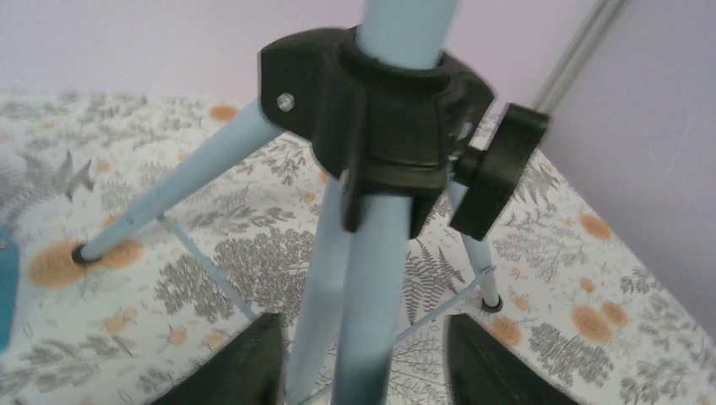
range the point at [18, 44] to the black hub at pixel [388, 118]: 20.8 inches
measured depth of the black hub at pixel [388, 118]: 3.0 inches
the point at [51, 140] depth from viewpoint: 15.5 inches
nearest pick (the point at [3, 217], the point at [18, 44]): the point at [3, 217]
camera-to-point at [176, 56] distance: 18.0 inches
the point at [44, 294] depth: 11.1 inches
the point at [224, 255] distance from viewpoint: 13.5 inches
viewer distance to the point at [188, 24]: 17.0 inches
